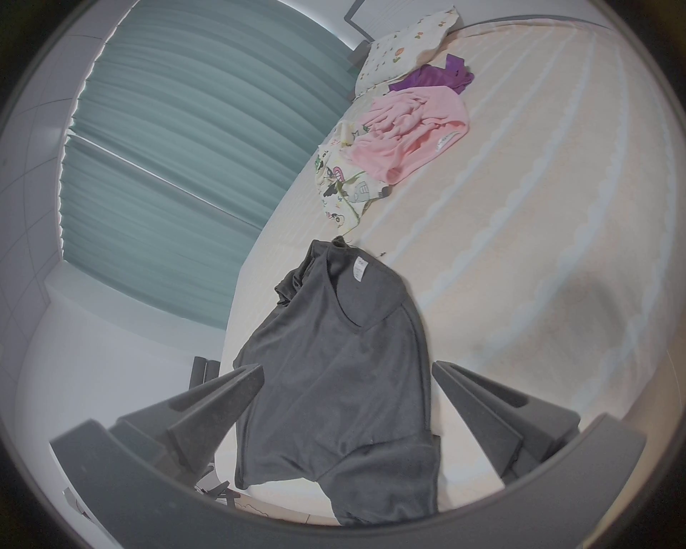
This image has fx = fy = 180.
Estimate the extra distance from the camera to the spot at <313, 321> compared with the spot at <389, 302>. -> Approx. 0.094 m.
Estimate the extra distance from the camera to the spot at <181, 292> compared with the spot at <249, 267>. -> Approx. 0.663 m.
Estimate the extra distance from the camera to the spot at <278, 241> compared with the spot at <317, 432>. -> Approx. 0.540 m.
